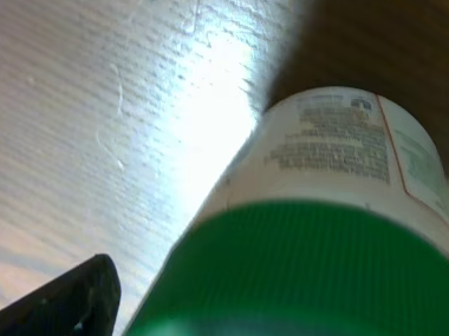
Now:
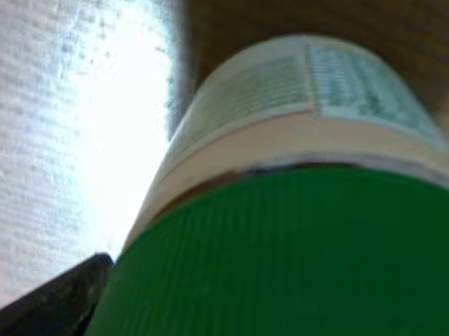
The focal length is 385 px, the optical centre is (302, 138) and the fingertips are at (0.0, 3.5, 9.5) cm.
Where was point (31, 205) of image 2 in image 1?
[138, 193]
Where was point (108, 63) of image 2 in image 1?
[209, 89]
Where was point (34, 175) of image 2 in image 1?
[144, 170]
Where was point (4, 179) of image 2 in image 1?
[122, 170]
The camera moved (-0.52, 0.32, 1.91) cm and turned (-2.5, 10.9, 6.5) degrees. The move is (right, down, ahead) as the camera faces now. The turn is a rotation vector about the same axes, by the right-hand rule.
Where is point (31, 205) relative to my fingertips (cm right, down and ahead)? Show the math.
Match in image 1: (138, 193)
Lens distortion: small, but the point shifts too little to triangulate reliably
Depth by eye ~ 12.4 cm
Right of the camera ~ -8.9 cm
Down from the camera ~ 2.2 cm
From the fingertips = (right, down, depth) - fingertips = (-8.9, 2.2, 12.4) - (0.0, 3.5, 9.5) = (-8.9, -1.3, 2.9) cm
Is that point where the fingertips would close? no
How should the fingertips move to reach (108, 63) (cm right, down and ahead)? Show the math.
Match in image 1: (209, 89)
Lens distortion: small
Without the rotation = (209, 89) rotated by (2.5, -10.9, -6.5) degrees = (119, 84)
Shift in y = 84 - 63 = 21 px
Pixels from centre = 84 - 138 = -54 px
Depth = (focal length * move down - pixels from centre * move ahead) / shift = (385 * 0.32 - (-54) * 1.91) / 21 = (123.2 - (-103.14)) / 21 = 226.34 / 21 = 10.8 cm
Right of the camera = (x - centre x) * depth / focal length = (108 - 302) * 10.8 / 385 = -5.4 cm
Down from the camera = (y - centre y) * depth / focal length = (63 - 138) * 10.8 / 385 = -2.1 cm
From the fingertips = (right, down, depth) - fingertips = (-5.4, -2.1, 10.8) - (0.0, 3.5, 9.5) = (-5.4, -5.6, 1.3) cm
Is that point where the fingertips would close? no
